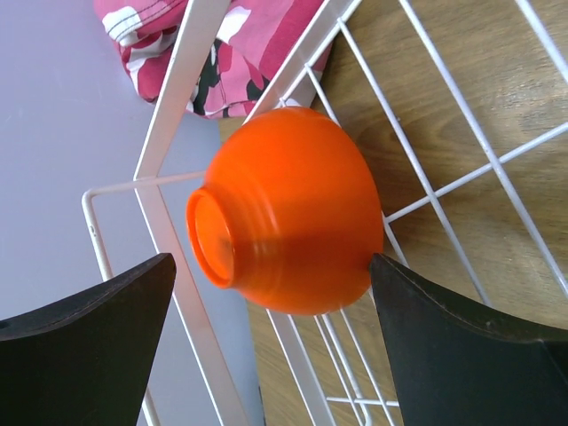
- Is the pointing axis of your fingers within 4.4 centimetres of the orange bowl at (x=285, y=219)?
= yep
